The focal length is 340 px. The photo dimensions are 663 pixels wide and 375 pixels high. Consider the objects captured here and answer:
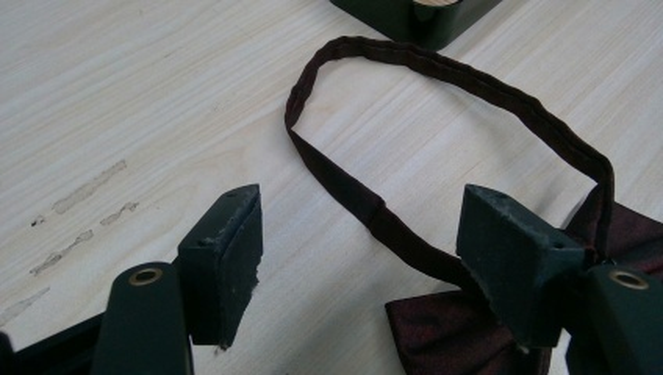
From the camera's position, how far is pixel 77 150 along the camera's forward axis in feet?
0.587

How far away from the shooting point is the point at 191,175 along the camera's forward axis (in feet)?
0.555

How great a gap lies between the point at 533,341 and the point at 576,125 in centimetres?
14.8

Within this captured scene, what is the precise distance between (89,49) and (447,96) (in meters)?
0.225

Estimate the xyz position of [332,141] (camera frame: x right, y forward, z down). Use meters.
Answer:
(0.000, 0.176, -0.024)

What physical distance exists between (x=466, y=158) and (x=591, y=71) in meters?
0.101

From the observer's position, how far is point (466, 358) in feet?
0.401

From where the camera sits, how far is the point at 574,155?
0.164 m

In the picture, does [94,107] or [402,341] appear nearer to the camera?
[402,341]

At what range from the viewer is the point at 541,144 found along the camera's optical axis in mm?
171

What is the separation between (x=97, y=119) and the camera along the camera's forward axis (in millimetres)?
188

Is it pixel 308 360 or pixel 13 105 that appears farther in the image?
pixel 13 105

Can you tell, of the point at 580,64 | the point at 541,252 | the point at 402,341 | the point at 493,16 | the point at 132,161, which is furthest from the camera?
the point at 493,16

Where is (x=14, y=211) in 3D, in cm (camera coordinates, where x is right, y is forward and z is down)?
(-15.4, 16.3, 1.2)

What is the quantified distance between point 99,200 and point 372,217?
0.436 ft

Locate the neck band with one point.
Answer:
[437, 71]

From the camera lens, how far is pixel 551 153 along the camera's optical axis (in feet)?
0.553

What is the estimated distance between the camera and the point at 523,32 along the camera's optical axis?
21.0 centimetres
